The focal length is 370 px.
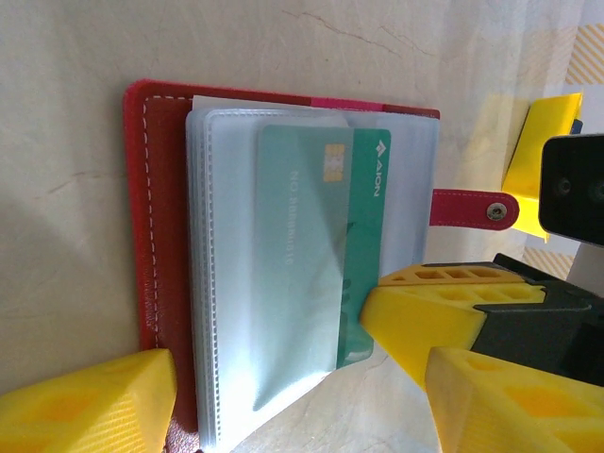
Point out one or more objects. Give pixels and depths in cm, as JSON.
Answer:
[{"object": "teal credit card", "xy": [311, 236], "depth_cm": 10.6}]

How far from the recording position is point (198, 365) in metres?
0.093

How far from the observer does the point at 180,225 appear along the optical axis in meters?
0.085

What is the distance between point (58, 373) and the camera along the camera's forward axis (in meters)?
0.076

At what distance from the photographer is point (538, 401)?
0.070 m

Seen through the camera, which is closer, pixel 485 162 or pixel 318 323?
pixel 318 323

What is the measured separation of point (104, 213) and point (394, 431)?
257 mm

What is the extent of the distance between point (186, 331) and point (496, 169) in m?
0.315

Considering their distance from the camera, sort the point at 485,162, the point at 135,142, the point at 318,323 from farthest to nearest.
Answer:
the point at 485,162, the point at 318,323, the point at 135,142

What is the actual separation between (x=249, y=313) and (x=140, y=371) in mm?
29

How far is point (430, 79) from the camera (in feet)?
0.598

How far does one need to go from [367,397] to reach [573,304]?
12.1 cm

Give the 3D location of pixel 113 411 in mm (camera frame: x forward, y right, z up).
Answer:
(65, -32, -32)

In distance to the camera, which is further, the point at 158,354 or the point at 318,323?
the point at 318,323

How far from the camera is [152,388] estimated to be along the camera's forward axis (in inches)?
3.15

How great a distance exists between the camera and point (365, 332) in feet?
0.469

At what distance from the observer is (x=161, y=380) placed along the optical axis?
85mm

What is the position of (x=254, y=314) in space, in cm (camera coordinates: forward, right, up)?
(9.7, -1.1, -2.3)
